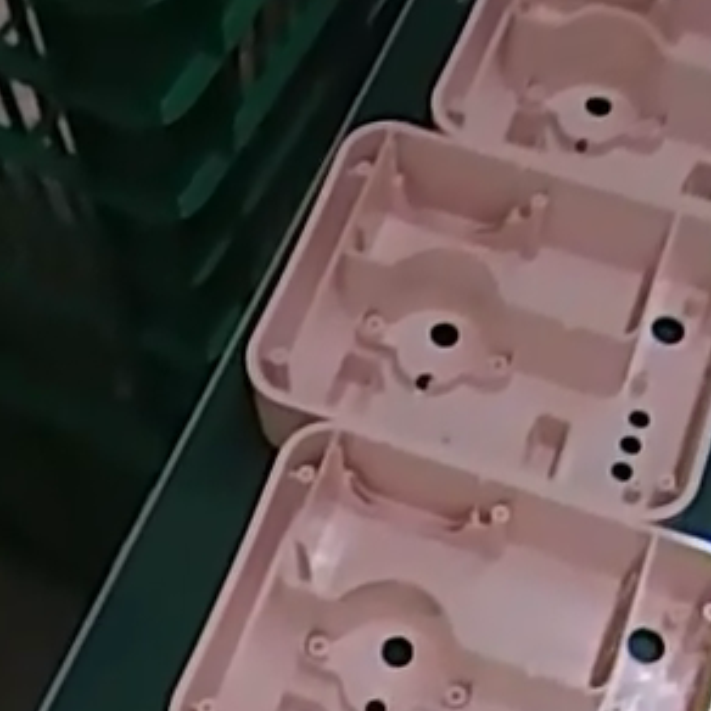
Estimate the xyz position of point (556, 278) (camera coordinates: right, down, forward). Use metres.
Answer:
(0.063, -0.024, 0.468)

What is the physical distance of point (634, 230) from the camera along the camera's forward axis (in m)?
0.447

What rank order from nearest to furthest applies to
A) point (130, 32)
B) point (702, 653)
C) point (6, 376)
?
point (702, 653) < point (130, 32) < point (6, 376)

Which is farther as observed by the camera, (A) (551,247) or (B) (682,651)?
(A) (551,247)

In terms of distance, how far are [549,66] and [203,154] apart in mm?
156

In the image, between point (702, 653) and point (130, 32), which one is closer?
point (702, 653)

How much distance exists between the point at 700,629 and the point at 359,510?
0.100 meters

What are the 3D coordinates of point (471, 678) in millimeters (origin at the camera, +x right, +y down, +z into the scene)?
(31, 87, 398)

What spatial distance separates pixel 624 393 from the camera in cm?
44.0

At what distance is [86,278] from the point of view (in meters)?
0.692

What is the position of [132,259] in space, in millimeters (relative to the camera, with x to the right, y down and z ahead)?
(-99, -43, 664)

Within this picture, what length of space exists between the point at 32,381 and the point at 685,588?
48.8 centimetres

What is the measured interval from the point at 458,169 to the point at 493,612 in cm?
13.2

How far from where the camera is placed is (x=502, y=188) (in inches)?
17.57

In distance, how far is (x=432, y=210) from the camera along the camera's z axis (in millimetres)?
464

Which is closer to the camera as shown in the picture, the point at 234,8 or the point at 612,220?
the point at 612,220

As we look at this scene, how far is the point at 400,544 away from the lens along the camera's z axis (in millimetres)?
422

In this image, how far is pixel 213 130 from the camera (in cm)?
58.9

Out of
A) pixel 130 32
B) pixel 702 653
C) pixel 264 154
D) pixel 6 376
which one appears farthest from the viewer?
pixel 6 376

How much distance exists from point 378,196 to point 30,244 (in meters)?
0.269

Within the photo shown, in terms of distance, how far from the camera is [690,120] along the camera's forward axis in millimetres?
472

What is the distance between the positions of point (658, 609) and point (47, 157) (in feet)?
1.007

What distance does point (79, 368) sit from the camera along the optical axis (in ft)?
2.568
